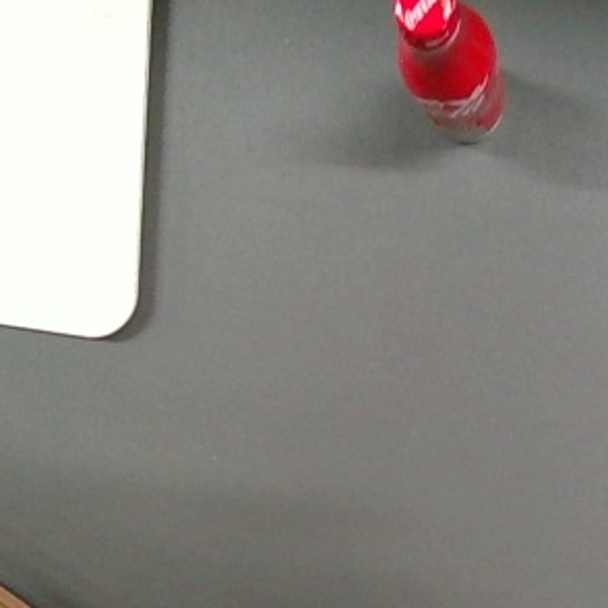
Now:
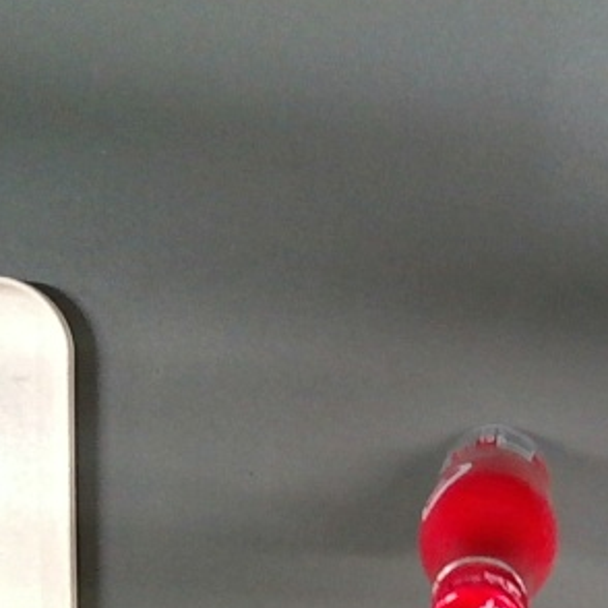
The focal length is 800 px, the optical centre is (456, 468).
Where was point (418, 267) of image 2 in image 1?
out of view
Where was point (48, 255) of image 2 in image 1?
out of view
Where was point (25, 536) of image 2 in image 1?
[107, 143]
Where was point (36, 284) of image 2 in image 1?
out of view
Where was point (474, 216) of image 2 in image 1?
out of view
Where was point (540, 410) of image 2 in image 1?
[503, 45]
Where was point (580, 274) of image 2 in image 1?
out of view
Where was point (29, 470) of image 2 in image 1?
[114, 88]
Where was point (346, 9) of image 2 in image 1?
out of view
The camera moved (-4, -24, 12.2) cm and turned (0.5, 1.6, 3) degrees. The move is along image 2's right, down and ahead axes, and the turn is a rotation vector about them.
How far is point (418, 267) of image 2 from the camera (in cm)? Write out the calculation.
Same point in image 1: out of view, so can't triangulate
Depth by eye ≈ 37.8 cm
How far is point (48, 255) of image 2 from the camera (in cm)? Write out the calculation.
Same point in image 1: out of view, so can't triangulate
Depth by eye ≈ 38.4 cm
